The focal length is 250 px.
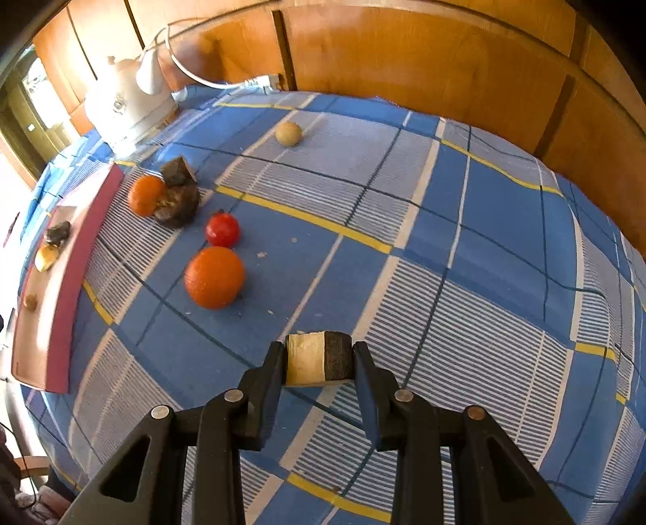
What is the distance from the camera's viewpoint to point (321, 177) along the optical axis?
198mm

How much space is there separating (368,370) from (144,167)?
34.5 cm

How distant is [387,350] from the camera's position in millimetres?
137

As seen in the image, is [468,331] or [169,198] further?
[169,198]

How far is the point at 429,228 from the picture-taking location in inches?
6.59

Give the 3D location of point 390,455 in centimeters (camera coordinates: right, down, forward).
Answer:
(4.0, 9.6, 10.9)

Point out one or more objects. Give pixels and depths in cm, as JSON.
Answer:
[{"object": "smaller orange", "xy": [145, 195], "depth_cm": 17.8}, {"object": "dark fruit", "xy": [177, 203], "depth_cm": 17.5}, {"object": "cut fruit chunk", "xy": [318, 356], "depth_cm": 10.6}, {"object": "blue checked cloth", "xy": [464, 283], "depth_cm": 14.8}, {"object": "cherry tomato", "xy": [222, 229], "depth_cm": 16.3}]

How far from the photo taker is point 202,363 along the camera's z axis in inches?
5.57

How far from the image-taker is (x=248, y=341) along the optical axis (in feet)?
0.48

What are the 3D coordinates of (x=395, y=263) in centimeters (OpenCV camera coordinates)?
(5.1, -1.2, 15.9)

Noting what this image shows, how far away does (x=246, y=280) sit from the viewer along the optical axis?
6.48 inches

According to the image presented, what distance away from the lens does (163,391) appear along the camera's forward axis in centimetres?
13.3

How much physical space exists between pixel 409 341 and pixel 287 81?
0.41 m

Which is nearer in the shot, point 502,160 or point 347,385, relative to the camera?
point 347,385

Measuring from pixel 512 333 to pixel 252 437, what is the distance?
16.7cm

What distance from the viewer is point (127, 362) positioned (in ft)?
0.47

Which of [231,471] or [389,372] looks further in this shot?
[389,372]

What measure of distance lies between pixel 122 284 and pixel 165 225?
6.8cm
